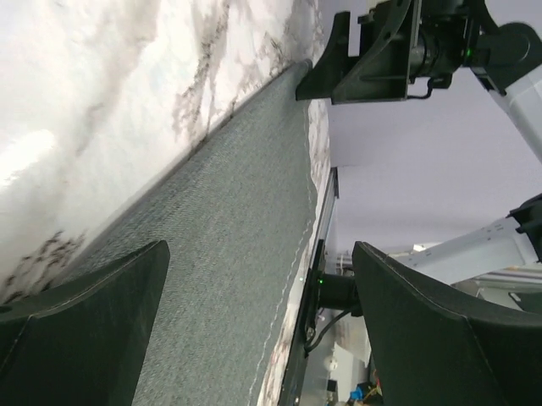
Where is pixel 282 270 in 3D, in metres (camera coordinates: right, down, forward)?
(0.011, 0.073, 0.385)

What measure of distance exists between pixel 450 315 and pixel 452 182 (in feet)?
2.521

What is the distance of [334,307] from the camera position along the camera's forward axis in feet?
1.893

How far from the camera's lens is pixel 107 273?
0.102 m

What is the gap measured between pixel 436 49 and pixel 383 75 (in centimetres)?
9.0

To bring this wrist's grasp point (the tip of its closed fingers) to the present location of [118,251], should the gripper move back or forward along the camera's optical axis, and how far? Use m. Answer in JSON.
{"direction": "back", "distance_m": 0.019}

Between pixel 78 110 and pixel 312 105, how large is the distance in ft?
1.414

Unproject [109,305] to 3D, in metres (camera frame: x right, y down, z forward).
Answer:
(-0.048, 0.029, 0.097)

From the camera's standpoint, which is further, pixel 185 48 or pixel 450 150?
pixel 450 150

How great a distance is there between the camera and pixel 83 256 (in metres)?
0.118

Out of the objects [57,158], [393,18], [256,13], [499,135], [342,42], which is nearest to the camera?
[57,158]

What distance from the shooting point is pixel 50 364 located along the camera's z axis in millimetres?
72

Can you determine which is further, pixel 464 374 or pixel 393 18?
pixel 393 18

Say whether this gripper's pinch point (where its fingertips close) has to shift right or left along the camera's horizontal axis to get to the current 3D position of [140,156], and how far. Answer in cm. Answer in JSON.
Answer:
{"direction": "left", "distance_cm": 5.2}

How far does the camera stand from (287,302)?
418 millimetres

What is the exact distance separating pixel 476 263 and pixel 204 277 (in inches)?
17.03

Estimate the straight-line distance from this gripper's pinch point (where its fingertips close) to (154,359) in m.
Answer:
0.078

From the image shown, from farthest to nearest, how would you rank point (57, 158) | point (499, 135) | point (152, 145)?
point (499, 135)
point (152, 145)
point (57, 158)

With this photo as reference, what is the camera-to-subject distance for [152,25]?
0.482 feet

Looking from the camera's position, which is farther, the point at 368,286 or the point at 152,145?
the point at 152,145

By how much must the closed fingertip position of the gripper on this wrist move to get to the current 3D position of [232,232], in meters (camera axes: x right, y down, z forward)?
(-0.023, 0.000, 0.092)

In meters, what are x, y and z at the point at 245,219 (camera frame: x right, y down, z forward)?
(-0.022, 0.010, 0.264)

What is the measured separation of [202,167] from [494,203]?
0.792 m

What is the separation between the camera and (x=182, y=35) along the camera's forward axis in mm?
169

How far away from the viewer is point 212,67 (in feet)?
0.661

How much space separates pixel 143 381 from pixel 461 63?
0.436m

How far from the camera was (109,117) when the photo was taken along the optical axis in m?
0.126
